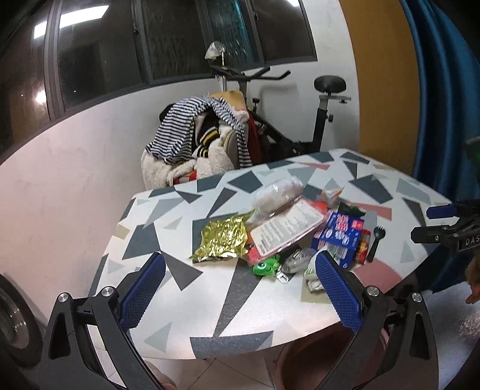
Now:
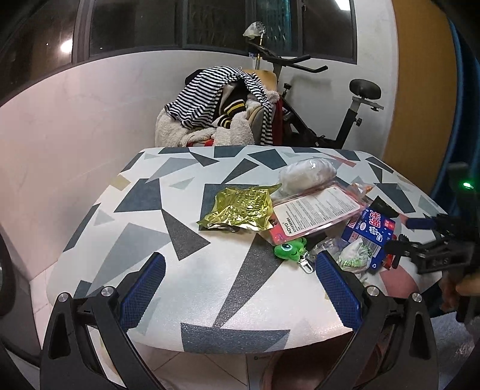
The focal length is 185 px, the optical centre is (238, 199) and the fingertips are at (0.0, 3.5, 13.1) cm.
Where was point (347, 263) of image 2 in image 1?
[309, 271]
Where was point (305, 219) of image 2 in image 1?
[275, 238]
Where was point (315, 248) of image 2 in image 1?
[287, 261]
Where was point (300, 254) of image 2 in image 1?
[274, 269]
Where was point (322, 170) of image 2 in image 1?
[286, 191]
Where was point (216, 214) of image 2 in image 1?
[203, 248]
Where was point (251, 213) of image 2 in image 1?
[230, 242]
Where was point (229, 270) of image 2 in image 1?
[220, 291]
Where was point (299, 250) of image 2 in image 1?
[272, 266]
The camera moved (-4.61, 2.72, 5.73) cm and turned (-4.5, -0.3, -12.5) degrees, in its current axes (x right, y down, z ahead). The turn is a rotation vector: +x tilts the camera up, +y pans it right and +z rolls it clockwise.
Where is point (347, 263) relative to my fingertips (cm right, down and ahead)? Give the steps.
In image 1: (309, 271)
Lens distortion: too large to triangulate
Estimated depth ≈ 18.8 cm
Right of the camera ≈ 13.3 cm
Down from the camera ≈ 7.9 cm
From the fingertips = (right, down, depth) − fingertips = (13.3, 7.9, 18.8) − (0.0, 3.5, 13.1) = (13.3, 4.4, 5.7) cm
Would closing now pinch that exact spot? no
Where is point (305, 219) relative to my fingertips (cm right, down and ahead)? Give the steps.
In image 1: (275, 238)
Lens distortion: too large to triangulate
Estimated depth ≈ 26.3 cm
Right of the camera ≈ 10.0 cm
Down from the camera ≈ 3.0 cm
From the fingertips = (right, down, depth) − fingertips = (10.0, 3.0, 26.3) − (0.0, 3.5, 13.1) = (10.0, -0.5, 13.2) cm
Would closing now pinch that exact spot? no
